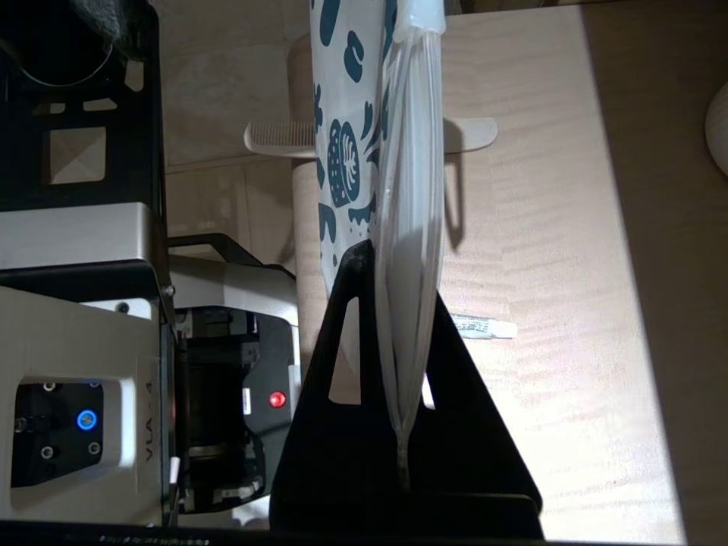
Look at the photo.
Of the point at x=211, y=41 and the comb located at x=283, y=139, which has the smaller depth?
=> The comb located at x=283, y=139.
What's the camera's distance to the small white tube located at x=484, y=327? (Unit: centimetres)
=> 29.3 centimetres.
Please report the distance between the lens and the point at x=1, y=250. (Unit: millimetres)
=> 400 millimetres.
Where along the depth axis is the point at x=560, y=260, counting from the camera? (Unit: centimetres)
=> 31.1 centimetres.
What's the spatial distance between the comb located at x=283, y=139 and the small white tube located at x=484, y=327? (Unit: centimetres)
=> 17.7 centimetres.
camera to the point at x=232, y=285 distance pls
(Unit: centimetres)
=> 83.9 centimetres.
